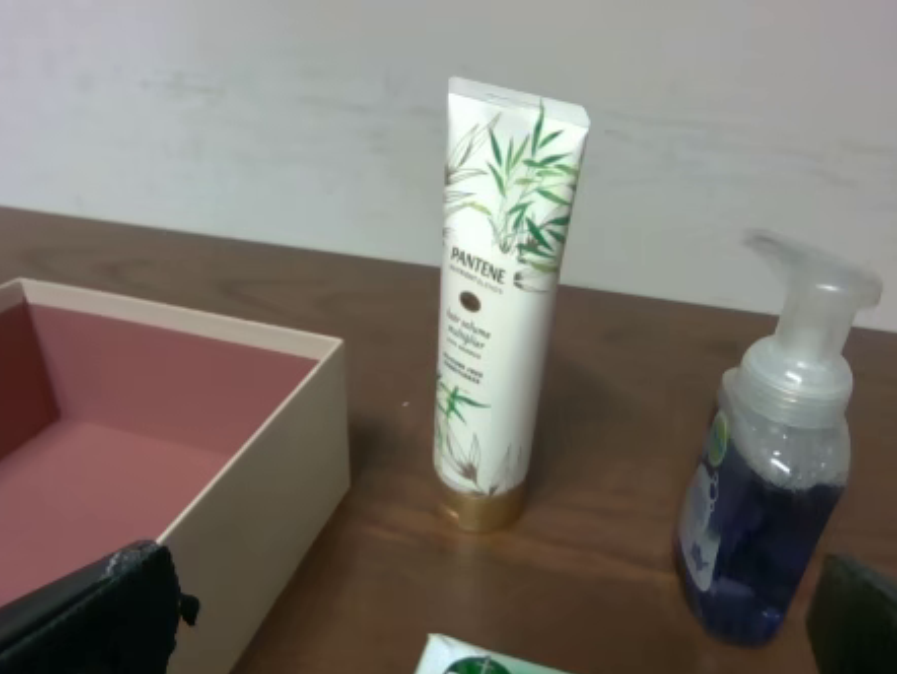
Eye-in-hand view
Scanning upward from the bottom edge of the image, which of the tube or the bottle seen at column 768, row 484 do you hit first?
the bottle
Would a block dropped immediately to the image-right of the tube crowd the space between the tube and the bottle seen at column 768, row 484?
yes
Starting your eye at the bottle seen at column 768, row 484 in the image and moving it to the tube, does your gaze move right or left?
left
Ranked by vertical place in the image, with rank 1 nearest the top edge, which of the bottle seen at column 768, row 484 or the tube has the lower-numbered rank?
the tube
